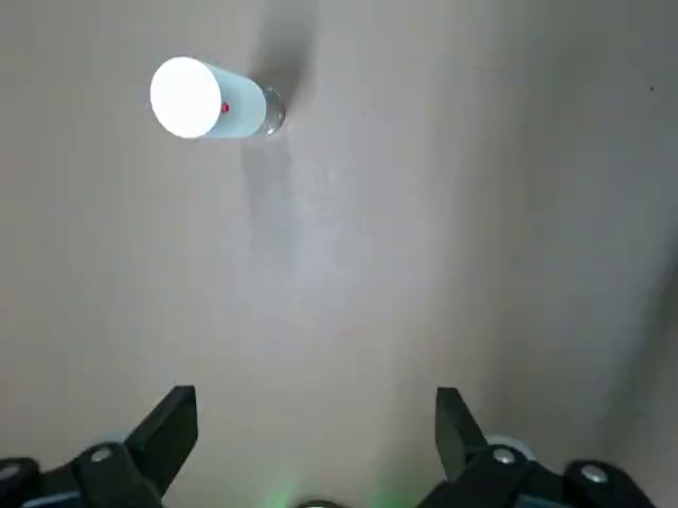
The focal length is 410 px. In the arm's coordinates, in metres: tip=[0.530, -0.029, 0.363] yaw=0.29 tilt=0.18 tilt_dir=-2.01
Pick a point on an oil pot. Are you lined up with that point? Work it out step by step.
Oil pot: at (207, 97)
Going straight down, the gripper lands at: (375, 224)
Error right in the image: about -0.121 m
Error up in the image: about 0.129 m
Image right, in the arm's axes = (cos(yaw), sin(yaw)) = (cos(0.29), sin(0.29)) = (0.958, 0.286)
Image up, in the arm's axes = (-sin(yaw), cos(yaw)) = (-0.286, 0.958)
Move = error right * image right + error up * image up = -0.121 * (0.958, 0.286) + 0.129 * (-0.286, 0.958) = (-0.153, 0.089) m
Target = tip + move = (0.530, -0.029) + (-0.153, 0.089) = (0.377, 0.060) m
Distance to move = sqrt((-0.153)^2 + 0.089^2) = 0.177 m
Lined up (within 0.02 m)? 0.177 >= 0.02, so no
